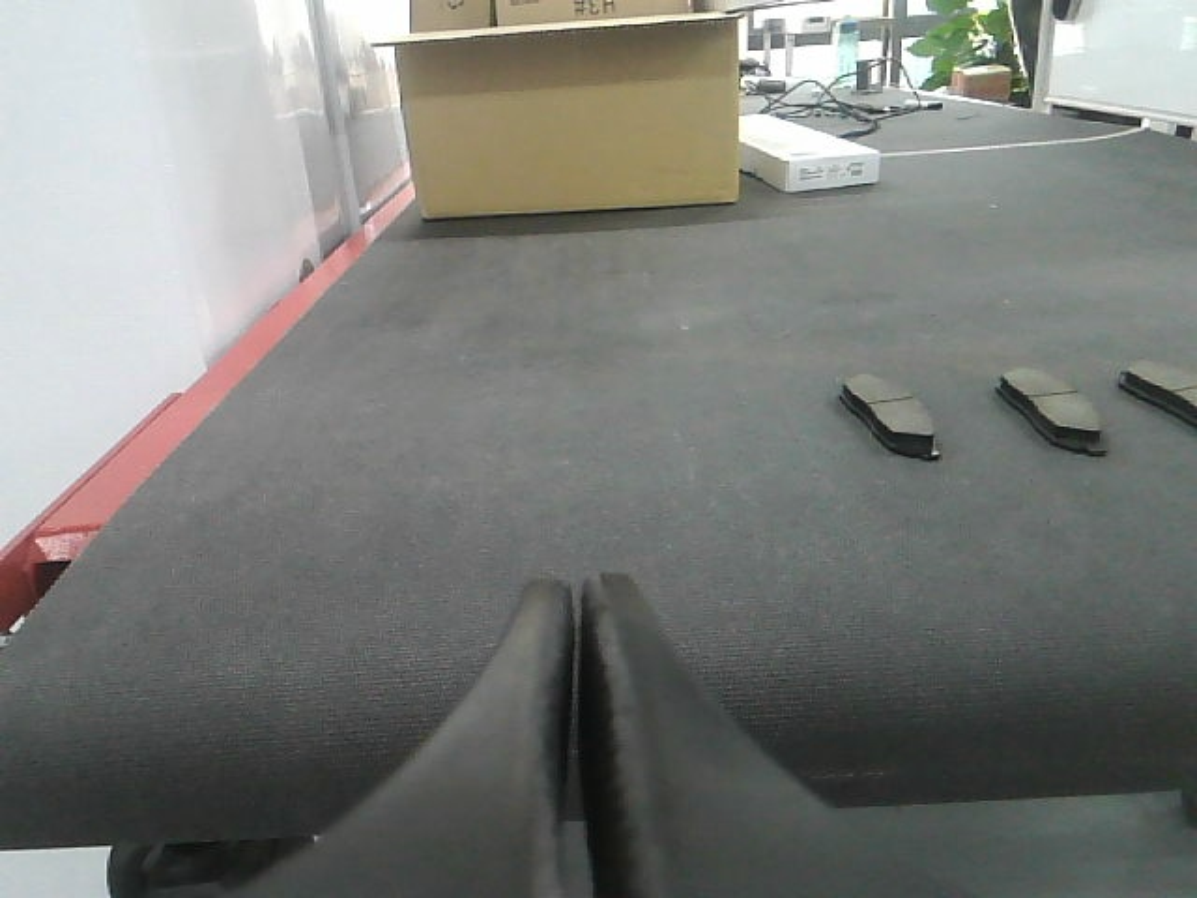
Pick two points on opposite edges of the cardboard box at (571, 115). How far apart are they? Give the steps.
Actual span: about 44.8 cm
Opposite edges: (407, 124), (738, 107)
Span in the image = sqrt((738 - 407)^2 + (124 - 107)^2) = 331 px
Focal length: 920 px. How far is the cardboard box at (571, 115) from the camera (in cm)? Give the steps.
Distance = focal length * actual span / span in the image = 920 * 44.8 / 331 = 124.5 cm
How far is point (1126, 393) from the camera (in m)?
0.613
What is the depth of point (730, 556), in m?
0.472
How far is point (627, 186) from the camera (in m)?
1.296
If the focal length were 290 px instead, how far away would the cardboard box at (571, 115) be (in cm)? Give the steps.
Distance = focal length * actual span / span in the image = 290 * 44.8 / 331 = 39.3 cm
